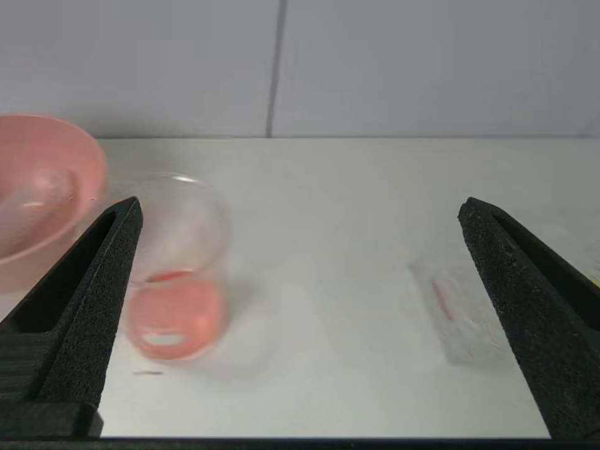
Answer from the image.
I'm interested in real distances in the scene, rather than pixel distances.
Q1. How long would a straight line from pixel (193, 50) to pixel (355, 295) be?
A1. I get 25.8 cm.

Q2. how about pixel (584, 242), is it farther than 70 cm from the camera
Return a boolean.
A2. False

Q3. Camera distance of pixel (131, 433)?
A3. About 24.7 cm.

